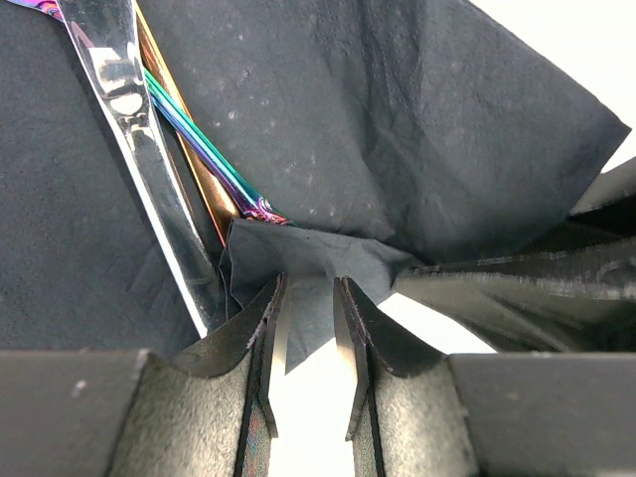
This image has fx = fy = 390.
(1) Along the viewing direction, how far away is the spot at pixel <239, 255>? Reply in plain English.
Solution: That's 13.4 cm.
(2) Need depth of the spot at pixel <470, 397> from the camera. Reply in plain English.
Solution: The depth is 3.4 cm.
(3) How far does the camera sit from the spot at pixel <350, 137>? Reply in plain English.
Solution: Roughly 14.8 cm.
(4) The spot at pixel <350, 137> and the spot at pixel <545, 157>: distance? Reply in plain English.
Solution: roughly 6.9 cm
(5) What is the distance between the camera and the spot at pixel <423, 314>? Reply in plain English.
Solution: The depth is 19.8 cm.
(6) Please compare the spot at pixel <95, 194> and the spot at pixel <545, 157> and say which is nearer to the camera. Reply in plain English.
Solution: The spot at pixel <95, 194>, by the look of it.
(7) How far away does the spot at pixel <154, 95> sit from the point where this was shot? Reply in plain English.
Solution: Around 11.0 cm.
